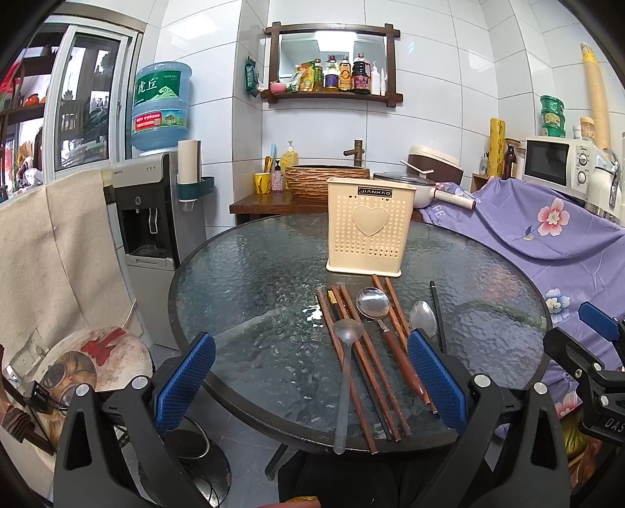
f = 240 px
Operator: Would pixel <488, 388> be more than 10 centimeters from the camera in this shot?
[A] Yes [B] No
Robot: [B]
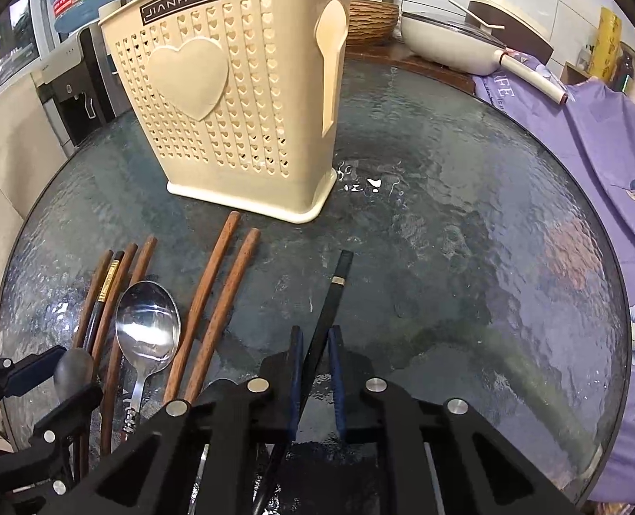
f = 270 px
Operator: Would pixel <196, 371> be more than 5.9 centimeters from the camera in this shot?
[A] Yes [B] No
Robot: [A]
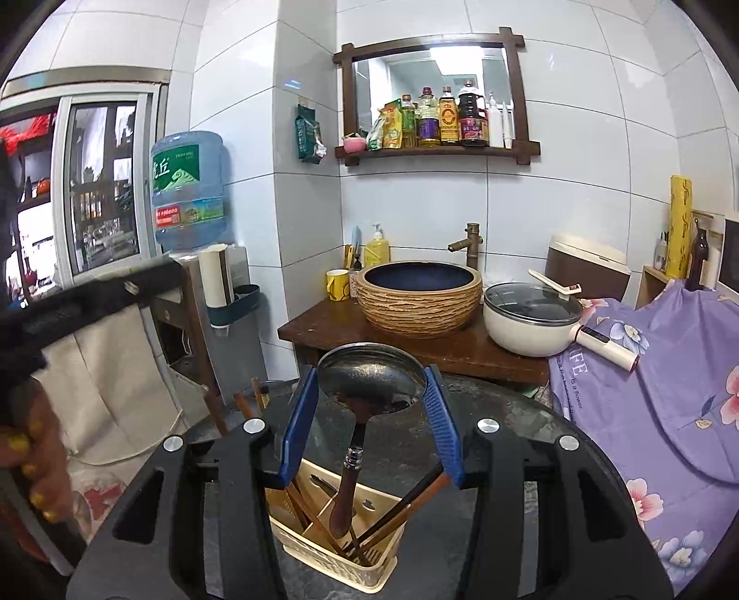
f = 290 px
Operator: Would pixel <438, 103> be more than 30 centimeters from the camera in this shot?
[A] Yes [B] No
Robot: [A]
